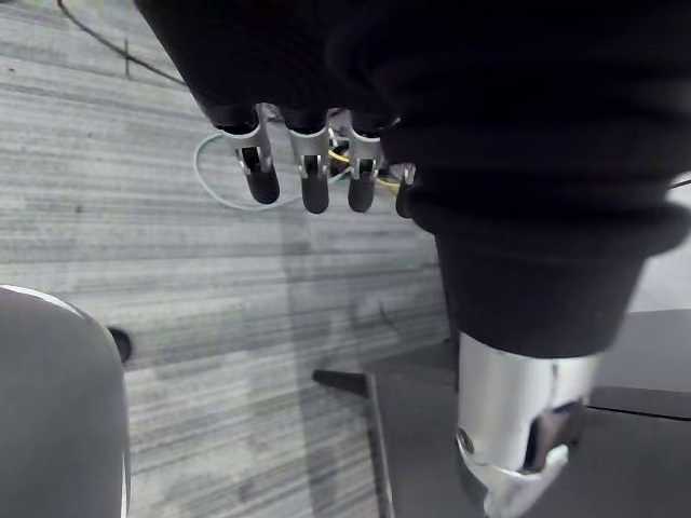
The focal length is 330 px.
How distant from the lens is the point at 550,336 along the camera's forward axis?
87 millimetres

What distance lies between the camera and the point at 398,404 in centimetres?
39.3

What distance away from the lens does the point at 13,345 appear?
4.94 inches

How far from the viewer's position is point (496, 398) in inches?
4.17

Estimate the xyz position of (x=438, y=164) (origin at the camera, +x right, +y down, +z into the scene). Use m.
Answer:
(0.019, -0.024, 0.074)

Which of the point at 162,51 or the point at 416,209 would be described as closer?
the point at 416,209

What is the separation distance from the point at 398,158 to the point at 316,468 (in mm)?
710

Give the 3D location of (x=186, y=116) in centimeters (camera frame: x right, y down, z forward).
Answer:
(-33.3, -30.1, 63.8)

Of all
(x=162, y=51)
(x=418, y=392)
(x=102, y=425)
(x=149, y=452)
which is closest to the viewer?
(x=102, y=425)

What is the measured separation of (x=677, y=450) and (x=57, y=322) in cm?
32.8

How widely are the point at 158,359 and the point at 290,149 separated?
50.8 cm

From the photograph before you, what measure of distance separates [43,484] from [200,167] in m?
0.62

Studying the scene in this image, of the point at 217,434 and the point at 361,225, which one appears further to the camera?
the point at 361,225

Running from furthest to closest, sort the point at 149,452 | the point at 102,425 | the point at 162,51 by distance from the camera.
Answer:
the point at 162,51 > the point at 149,452 > the point at 102,425

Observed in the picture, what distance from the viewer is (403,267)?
87.3 centimetres

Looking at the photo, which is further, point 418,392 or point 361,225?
point 361,225

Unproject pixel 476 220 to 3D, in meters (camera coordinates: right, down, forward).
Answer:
(0.028, -0.011, 0.075)

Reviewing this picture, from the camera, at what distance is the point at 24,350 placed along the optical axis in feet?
0.42

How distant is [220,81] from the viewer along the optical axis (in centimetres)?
9.3

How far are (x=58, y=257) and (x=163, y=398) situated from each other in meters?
0.27

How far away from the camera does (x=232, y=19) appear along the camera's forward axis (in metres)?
0.07

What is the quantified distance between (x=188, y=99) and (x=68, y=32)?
0.21 m

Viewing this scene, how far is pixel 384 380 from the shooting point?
417 millimetres
